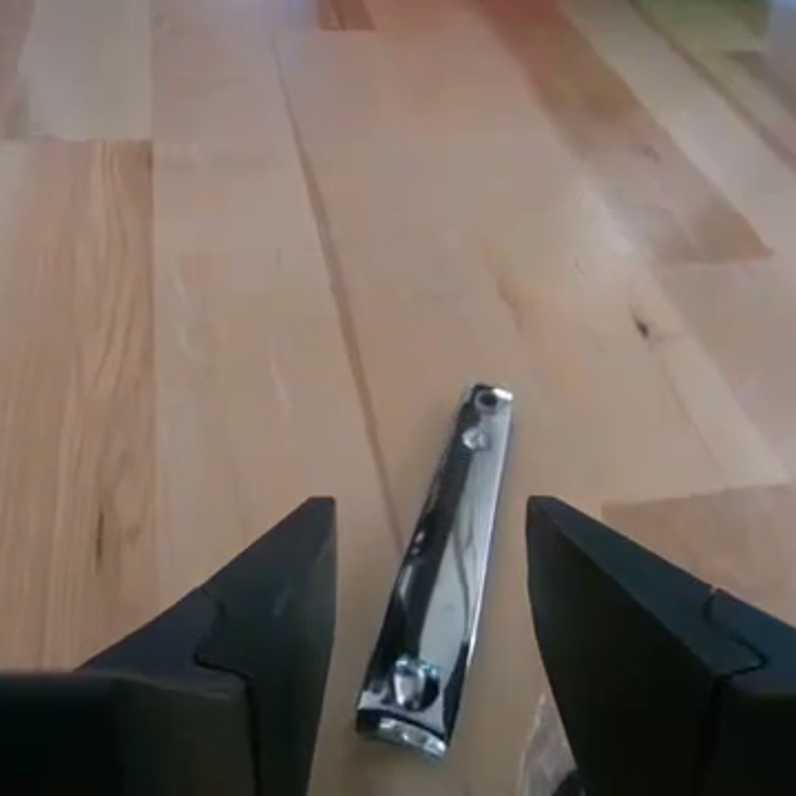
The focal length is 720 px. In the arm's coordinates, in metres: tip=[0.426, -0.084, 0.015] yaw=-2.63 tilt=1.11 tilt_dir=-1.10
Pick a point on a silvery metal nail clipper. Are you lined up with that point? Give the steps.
Silvery metal nail clipper: pixel (407, 704)
Going straight down, the gripper lands at: (429, 579)
Offset right in the image ~ -0.004 m
Offset up in the image ~ -0.022 m
Image right, in the arm's axes = (cos(yaw), sin(yaw)) = (cos(-2.63), sin(-2.63)) = (-0.872, -0.490)
Image up, in the arm's axes = (-sin(yaw), cos(yaw)) = (0.490, -0.872)
Move = offset right * image right + offset up * image up = -0.004 * (-0.872, -0.490) + (-0.022) * (0.490, -0.872) = (-0.007, 0.021) m
New position = tip + move = (0.426, -0.084) + (-0.007, 0.021) = (0.419, -0.063) m
Distance to move = sqrt((-0.007)**2 + 0.021**2) = 0.022 m
Lined up (within 0.02 m)? 0.022 >= 0.02, so no
